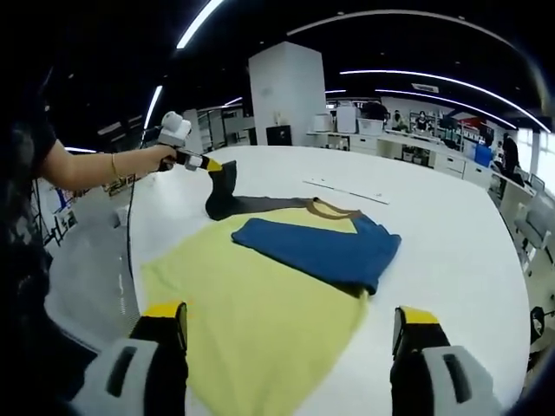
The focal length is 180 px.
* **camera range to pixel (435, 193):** 47 centimetres
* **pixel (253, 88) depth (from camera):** 263 centimetres
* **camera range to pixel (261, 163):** 91 centimetres
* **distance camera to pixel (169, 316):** 7 centimetres
